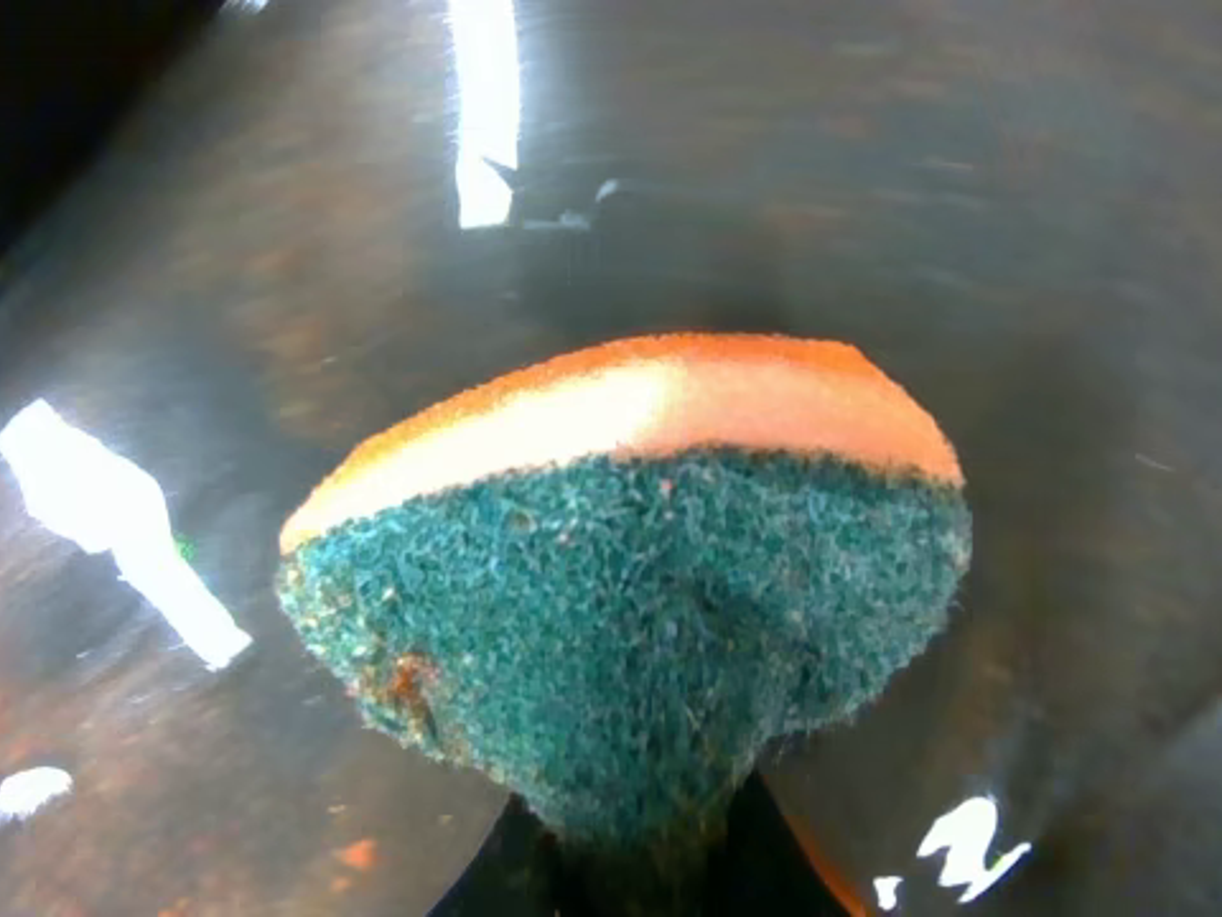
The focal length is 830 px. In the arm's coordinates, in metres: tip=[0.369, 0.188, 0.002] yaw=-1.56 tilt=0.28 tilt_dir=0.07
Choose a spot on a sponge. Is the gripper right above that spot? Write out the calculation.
Sponge: pixel (622, 571)
Spot straight below the gripper: (640, 753)
Error right in the image ≈ -0.002 m
Error up in the image ≈ 0.029 m
Image right, in the arm's axes = (cos(yaw), sin(yaw)) = (cos(-1.56), sin(-1.56)) = (0.011, -1.000)
Image up, in the arm's axes = (-sin(yaw), cos(yaw)) = (1.000, 0.011)
Move = error right · image right + error up · image up = -0.002 · (0.011, -1.000) + 0.029 · (1.000, 0.011) = (0.029, 0.002) m
Goal = tip + move = (0.369, 0.188) + (0.029, 0.002) = (0.398, 0.190) m
Distance to move = √(0.029² + 0.002²) = 0.029 m
Lined up (within 0.02 m)? 0.029 ≥ 0.02, so no
